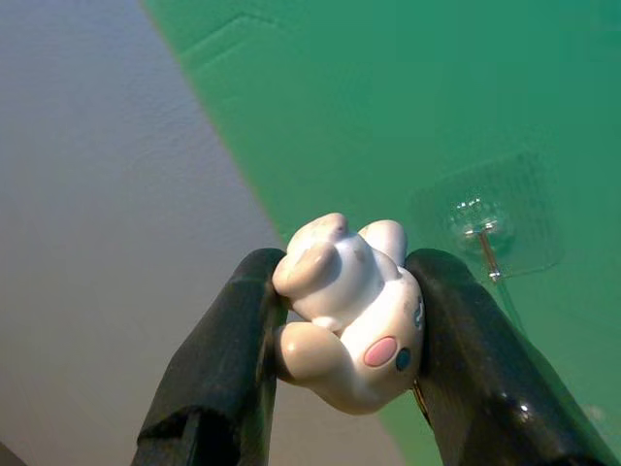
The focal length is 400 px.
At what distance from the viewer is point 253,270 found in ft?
0.277

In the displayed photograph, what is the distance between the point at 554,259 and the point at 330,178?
0.101 meters

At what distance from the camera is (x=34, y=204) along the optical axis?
0.858 ft

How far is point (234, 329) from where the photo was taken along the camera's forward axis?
66 mm

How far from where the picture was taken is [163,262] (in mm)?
253

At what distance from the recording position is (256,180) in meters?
0.193

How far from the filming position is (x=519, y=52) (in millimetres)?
133

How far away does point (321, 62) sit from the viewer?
15.4 cm

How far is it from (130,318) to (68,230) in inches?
3.10

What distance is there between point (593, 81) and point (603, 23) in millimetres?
17

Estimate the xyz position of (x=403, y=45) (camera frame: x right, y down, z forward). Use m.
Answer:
(0.032, -0.068, 0.143)

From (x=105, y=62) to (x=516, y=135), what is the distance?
0.187 m

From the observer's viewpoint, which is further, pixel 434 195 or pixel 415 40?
pixel 434 195

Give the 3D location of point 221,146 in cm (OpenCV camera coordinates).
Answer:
(-4.4, -4.3, 19.2)

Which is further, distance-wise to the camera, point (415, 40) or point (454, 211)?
point (454, 211)

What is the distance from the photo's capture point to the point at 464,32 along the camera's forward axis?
0.443 ft

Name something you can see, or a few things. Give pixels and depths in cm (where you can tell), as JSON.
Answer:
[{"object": "clear stick-on hook", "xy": [481, 234]}, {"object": "white plush charm", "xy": [345, 313], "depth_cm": 7.6}]

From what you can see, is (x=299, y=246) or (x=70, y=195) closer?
(x=299, y=246)
